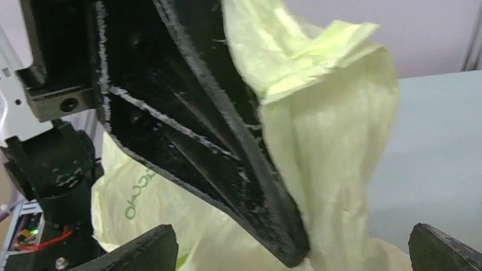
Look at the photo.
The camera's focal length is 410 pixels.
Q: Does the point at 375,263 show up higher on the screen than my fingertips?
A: No.
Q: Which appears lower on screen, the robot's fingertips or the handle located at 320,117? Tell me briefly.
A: In the shot, the robot's fingertips appear lower than the handle located at 320,117.
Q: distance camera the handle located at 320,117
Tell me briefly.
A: Its depth is about 4in.
